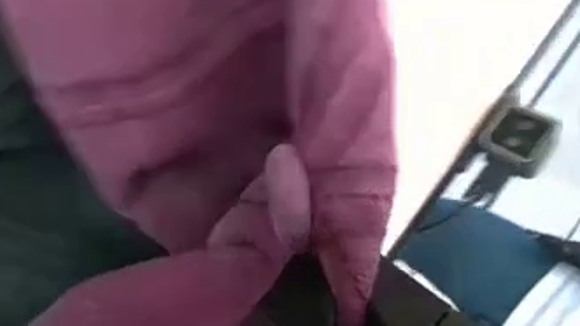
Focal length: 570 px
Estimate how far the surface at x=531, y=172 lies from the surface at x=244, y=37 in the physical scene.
Close to 14.0 in.
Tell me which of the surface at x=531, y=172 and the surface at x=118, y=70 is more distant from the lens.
The surface at x=531, y=172 is the more distant one.
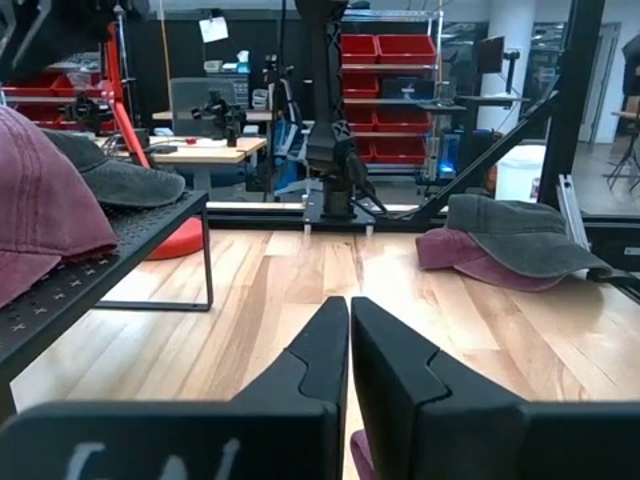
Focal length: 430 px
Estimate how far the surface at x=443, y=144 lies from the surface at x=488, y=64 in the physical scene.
Close to 36.4 in.
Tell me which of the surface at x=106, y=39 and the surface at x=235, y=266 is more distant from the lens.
The surface at x=235, y=266 is the more distant one.
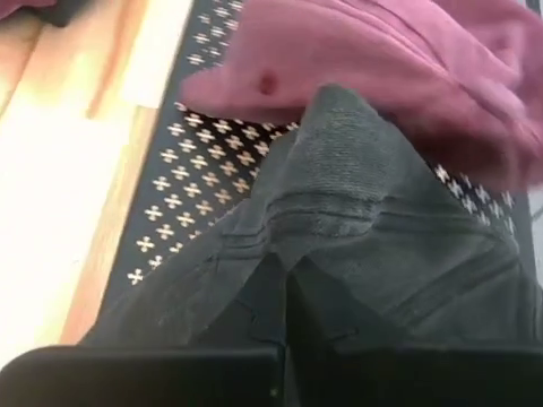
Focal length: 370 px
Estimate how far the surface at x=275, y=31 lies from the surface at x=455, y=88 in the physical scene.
Close to 2.4 in.
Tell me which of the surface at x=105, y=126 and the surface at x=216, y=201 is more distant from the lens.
The surface at x=105, y=126 is the more distant one.
